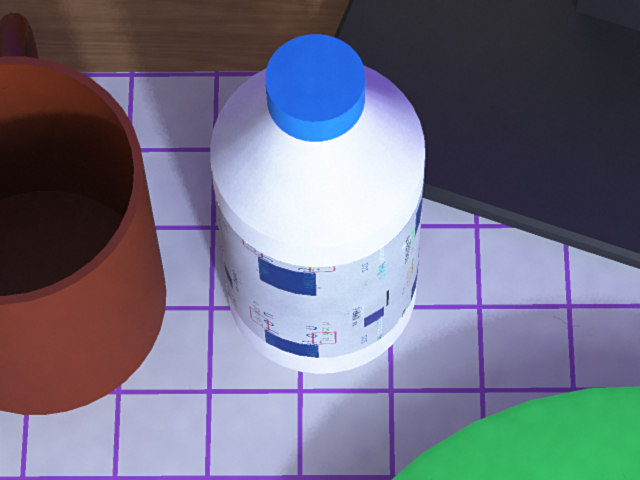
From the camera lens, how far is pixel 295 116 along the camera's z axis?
654 millimetres

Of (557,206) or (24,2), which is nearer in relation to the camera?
(557,206)

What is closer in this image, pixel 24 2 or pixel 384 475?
pixel 384 475

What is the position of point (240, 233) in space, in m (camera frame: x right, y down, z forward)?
(-0.025, -0.002, 0.703)

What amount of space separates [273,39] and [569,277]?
14.8cm

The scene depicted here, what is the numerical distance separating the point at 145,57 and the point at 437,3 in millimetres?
113

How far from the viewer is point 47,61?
72.7cm

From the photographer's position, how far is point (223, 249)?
0.744 m

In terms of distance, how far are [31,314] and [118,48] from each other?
0.566 ft

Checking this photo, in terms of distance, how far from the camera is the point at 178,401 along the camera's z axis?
30.68 inches

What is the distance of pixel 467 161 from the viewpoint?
2.648ft

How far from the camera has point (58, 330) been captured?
0.716m

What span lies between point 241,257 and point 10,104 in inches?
3.93

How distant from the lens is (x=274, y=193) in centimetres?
68.1

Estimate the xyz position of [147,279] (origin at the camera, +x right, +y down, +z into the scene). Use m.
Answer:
(-0.058, 0.013, 0.747)

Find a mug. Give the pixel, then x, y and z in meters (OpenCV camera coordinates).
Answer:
(62, 229), at (-0.094, -0.004, 0.804)

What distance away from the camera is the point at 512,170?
2.642ft

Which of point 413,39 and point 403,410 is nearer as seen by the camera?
point 403,410
